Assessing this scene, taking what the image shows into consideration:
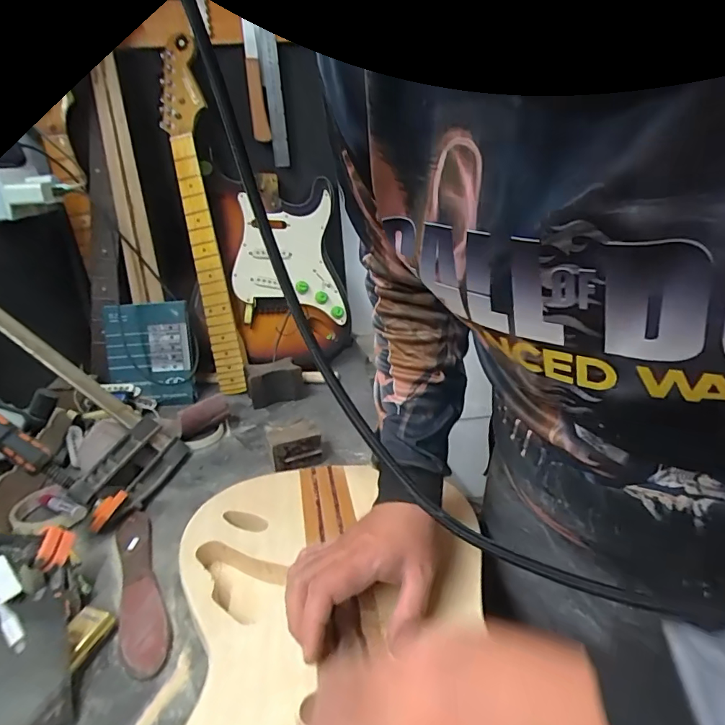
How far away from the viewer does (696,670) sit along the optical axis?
214 mm

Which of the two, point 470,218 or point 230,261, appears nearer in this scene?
point 470,218

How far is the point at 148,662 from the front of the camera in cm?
42.1

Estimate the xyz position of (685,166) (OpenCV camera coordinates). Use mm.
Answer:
(115, -70, 172)

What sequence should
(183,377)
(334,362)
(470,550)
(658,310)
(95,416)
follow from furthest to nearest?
(334,362) > (183,377) > (95,416) > (470,550) > (658,310)

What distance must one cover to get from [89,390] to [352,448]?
38.1 cm

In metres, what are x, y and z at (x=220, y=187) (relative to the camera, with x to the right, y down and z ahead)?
(-0.276, -0.340, 0.933)

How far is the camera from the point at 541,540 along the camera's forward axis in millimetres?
470

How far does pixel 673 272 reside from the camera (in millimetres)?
191

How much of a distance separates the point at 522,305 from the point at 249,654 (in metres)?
0.35

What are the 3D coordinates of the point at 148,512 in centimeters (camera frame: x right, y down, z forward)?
(-26.9, 18.8, 60.5)

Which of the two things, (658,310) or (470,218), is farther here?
(470,218)

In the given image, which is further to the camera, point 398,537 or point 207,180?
point 207,180

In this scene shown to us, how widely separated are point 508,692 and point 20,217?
0.99 metres

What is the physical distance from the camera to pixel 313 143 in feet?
3.21

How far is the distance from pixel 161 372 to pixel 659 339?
838mm

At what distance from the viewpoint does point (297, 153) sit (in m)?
0.97

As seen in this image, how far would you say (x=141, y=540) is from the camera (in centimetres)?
56.0

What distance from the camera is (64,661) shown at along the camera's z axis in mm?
417

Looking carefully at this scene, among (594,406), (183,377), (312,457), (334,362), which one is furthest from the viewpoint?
(334,362)

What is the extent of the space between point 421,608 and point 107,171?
2.918 ft

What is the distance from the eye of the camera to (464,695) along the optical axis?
0.793 ft

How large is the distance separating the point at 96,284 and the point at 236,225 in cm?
28.9
